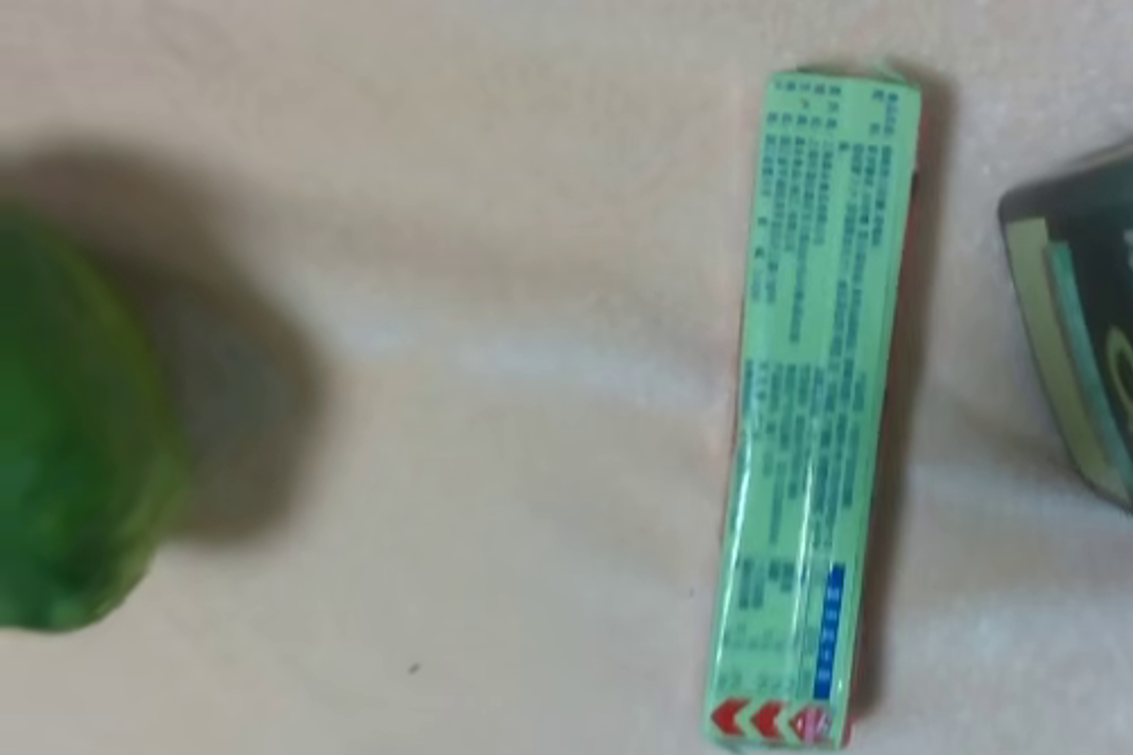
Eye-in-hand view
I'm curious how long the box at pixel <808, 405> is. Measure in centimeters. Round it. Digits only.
13

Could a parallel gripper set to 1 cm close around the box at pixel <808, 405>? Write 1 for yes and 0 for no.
0

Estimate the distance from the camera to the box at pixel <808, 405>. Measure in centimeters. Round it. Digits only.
25

